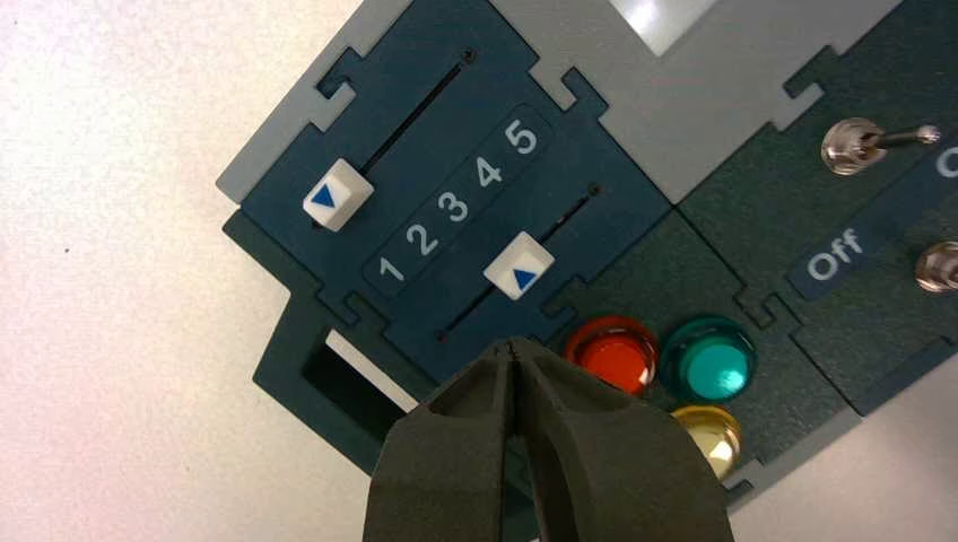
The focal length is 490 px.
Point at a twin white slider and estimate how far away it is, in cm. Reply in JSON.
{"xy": [337, 194], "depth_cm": 14.1}
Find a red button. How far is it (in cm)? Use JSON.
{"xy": [611, 352], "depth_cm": 16.1}
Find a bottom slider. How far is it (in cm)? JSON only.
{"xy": [519, 265], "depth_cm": 14.6}
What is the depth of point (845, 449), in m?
0.278
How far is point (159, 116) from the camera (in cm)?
23.3
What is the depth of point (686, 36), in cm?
14.2
